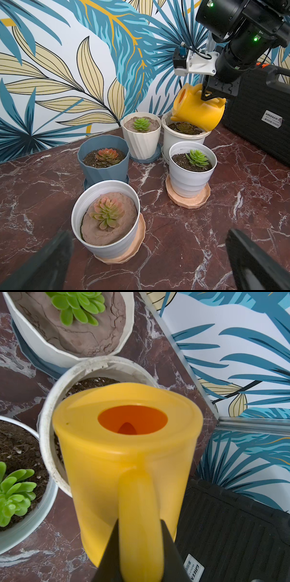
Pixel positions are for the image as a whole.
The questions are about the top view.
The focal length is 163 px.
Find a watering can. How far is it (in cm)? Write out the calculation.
Location: (198, 113)
Edge pixels: (175, 98), (223, 114)
Apparent size = √((223 − 175)² + (114 − 98)²) = 51 px
Real size ≈ 13.9 cm
Distance from the camera = focal length × real size ÷ apparent size = 163 × 13.9 ÷ 51 = 44.4 cm
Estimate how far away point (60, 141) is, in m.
0.66
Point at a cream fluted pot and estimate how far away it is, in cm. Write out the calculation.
Location: (140, 145)
Edge pixels: (141, 112), (141, 159)
Apparent size = 159 − 112 = 47 px
Real size ≈ 16.9 cm
Distance from the camera = focal length × real size ÷ apparent size = 163 × 16.9 ÷ 47 = 58.6 cm
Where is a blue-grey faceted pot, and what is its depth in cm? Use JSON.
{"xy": [102, 171], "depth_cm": 38.8}
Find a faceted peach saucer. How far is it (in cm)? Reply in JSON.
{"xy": [125, 258], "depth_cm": 35.4}
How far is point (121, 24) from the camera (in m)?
0.59
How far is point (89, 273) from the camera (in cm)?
33.6
